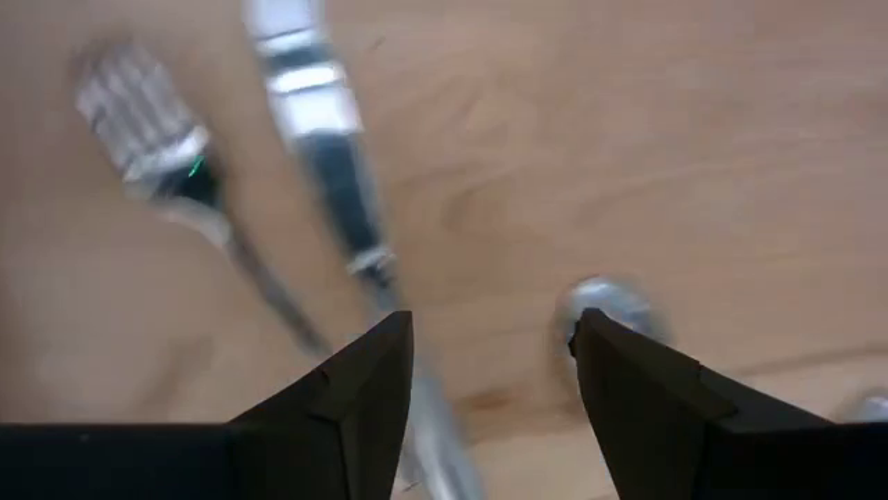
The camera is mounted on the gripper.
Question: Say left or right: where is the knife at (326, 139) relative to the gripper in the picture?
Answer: Left

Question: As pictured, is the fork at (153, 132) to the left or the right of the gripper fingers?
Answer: Left

